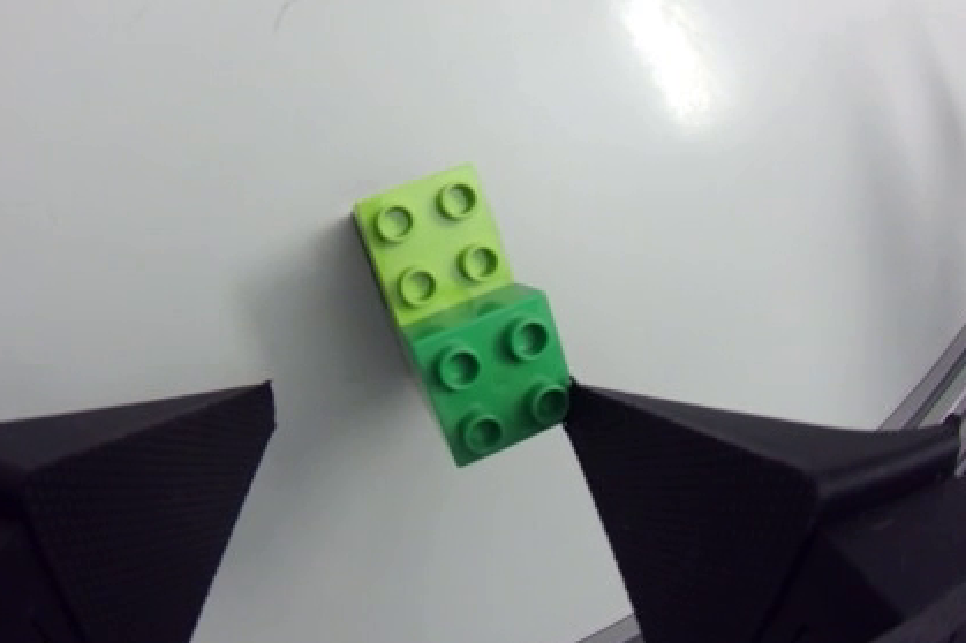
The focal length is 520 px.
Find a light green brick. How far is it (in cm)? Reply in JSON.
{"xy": [439, 243], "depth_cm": 12.5}
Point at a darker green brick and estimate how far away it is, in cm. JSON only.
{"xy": [494, 367], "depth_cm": 10.8}
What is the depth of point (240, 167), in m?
0.179
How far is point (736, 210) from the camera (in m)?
0.192
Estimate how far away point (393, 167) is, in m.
0.182
